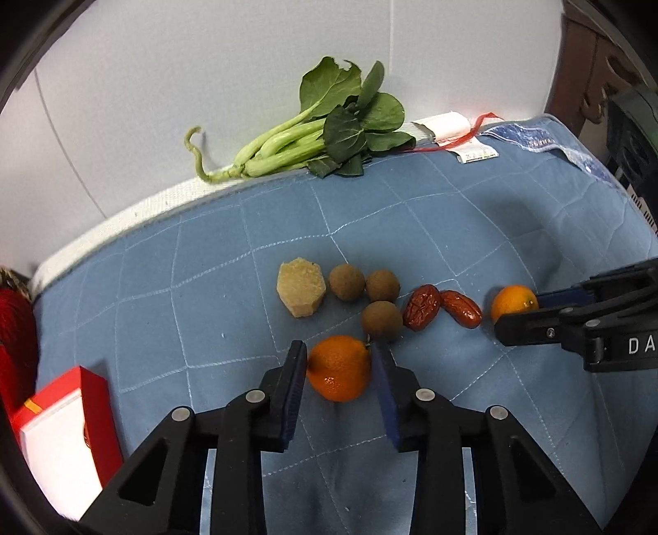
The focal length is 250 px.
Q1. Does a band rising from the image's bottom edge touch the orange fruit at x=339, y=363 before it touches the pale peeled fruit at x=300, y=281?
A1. Yes

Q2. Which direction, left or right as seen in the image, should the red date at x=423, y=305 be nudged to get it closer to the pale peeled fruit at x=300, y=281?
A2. Left

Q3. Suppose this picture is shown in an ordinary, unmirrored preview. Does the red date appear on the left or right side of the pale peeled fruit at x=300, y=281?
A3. Right

